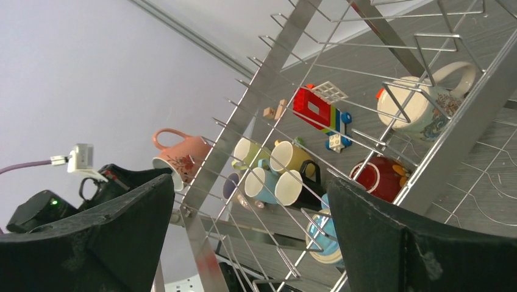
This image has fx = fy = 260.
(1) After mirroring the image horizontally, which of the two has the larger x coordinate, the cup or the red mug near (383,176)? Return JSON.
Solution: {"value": "the cup"}
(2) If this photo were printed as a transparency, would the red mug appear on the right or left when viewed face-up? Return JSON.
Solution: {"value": "right"}
